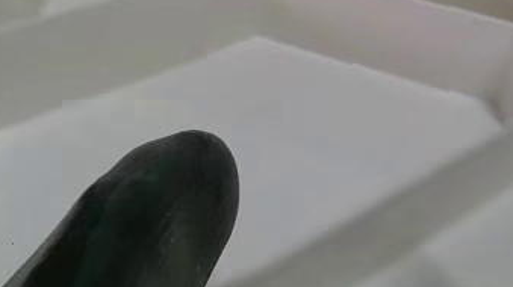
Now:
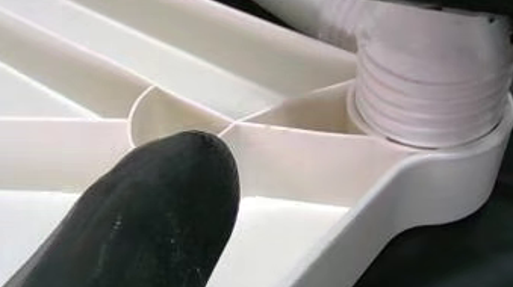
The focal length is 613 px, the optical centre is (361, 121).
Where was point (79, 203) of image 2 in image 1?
on the gripper
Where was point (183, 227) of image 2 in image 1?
on the gripper
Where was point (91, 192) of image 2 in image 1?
on the gripper
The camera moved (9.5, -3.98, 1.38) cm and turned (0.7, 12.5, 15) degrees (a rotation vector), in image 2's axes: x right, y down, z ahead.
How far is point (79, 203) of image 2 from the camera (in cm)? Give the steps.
In image 1: it moves with the camera, so can't triangulate
Estimated depth ≈ 7.2 cm
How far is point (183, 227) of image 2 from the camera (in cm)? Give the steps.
In image 1: it moves with the camera, so can't triangulate
Estimated depth ≈ 7.8 cm
